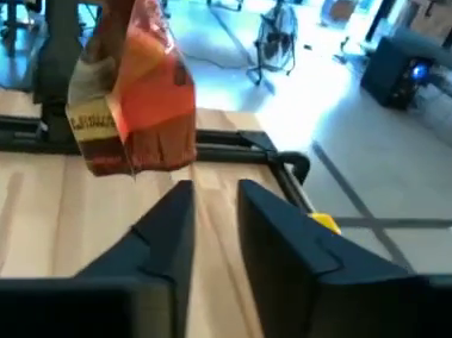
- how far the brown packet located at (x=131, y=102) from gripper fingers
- around 4.4 centimetres
